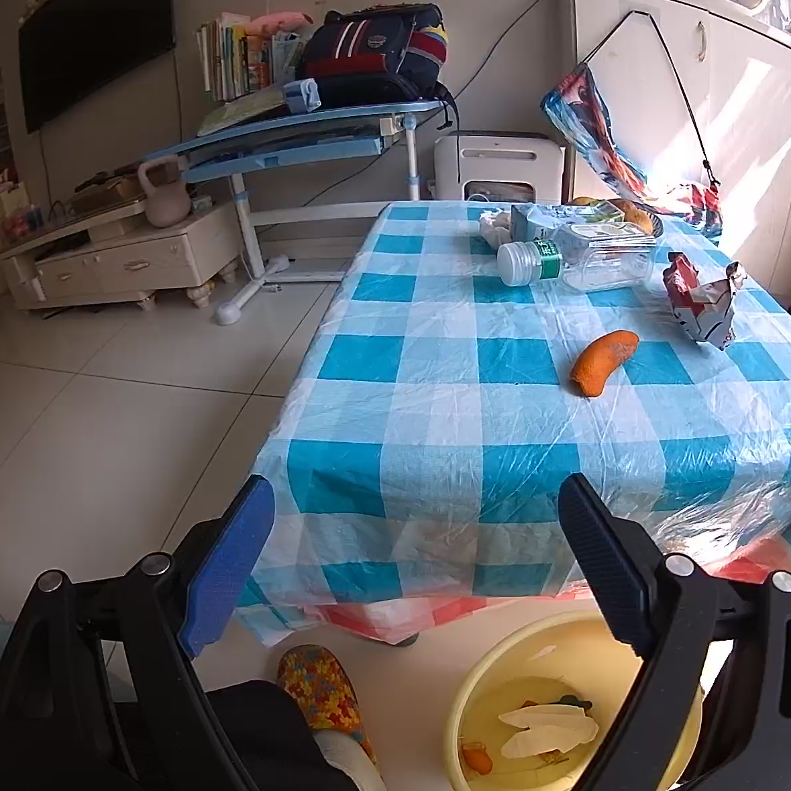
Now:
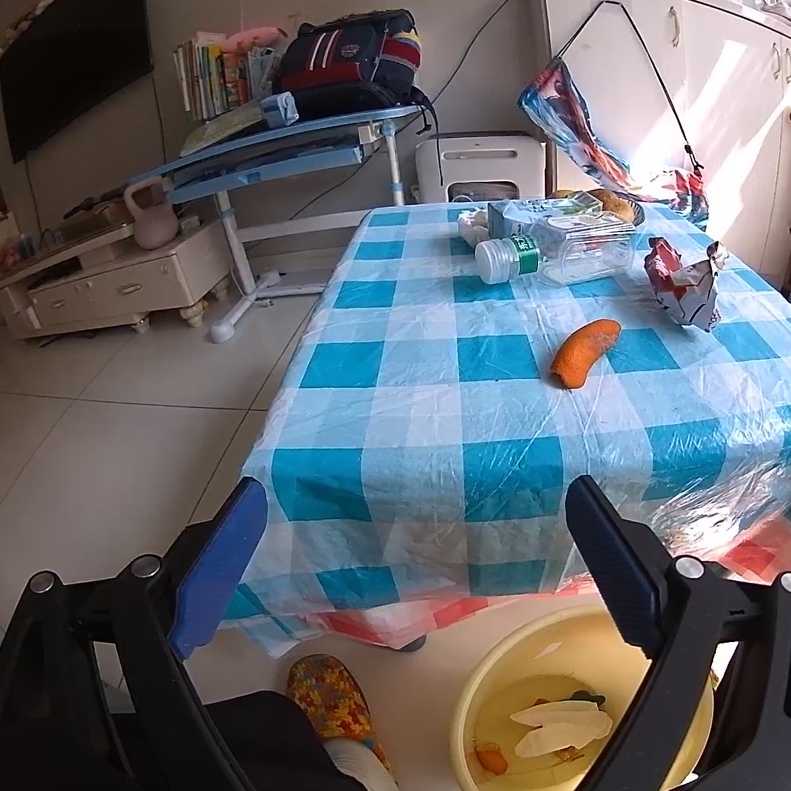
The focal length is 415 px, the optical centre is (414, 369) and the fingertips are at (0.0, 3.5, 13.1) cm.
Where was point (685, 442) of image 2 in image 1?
[697, 457]
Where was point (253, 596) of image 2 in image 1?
[255, 586]
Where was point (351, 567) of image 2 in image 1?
[358, 562]
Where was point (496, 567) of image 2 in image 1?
[502, 569]
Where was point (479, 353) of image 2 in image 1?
[499, 355]
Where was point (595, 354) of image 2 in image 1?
[614, 364]
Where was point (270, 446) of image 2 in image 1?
[286, 436]
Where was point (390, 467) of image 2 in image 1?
[410, 464]
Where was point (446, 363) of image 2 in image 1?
[466, 363]
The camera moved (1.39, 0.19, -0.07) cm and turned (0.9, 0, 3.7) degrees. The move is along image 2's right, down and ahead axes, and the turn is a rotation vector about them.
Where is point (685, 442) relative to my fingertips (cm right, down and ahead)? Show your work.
Same point in image 1: (697, 457)
Lens distortion: too large to triangulate
Depth ≈ 20.2 cm
Right of the camera ≈ 15.9 cm
Down from the camera ≈ 4.3 cm
Offset = (right, down, depth) - fingertips = (15.9, 4.3, 20.2) - (0.0, 3.5, 13.1) = (15.9, 0.8, 7.1) cm
Between the fingers? no
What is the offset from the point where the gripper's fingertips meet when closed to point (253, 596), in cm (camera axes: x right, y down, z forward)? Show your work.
Same point in image 1: (255, 586)
Lens distortion: too large to triangulate
Depth ≈ 27.2 cm
Right of the camera ≈ -12.6 cm
Down from the camera ≈ 17.9 cm
Offset = (right, down, depth) - fingertips = (-12.6, 17.9, 27.2) - (0.0, 3.5, 13.1) = (-12.6, 14.4, 14.1) cm
Between the fingers? no
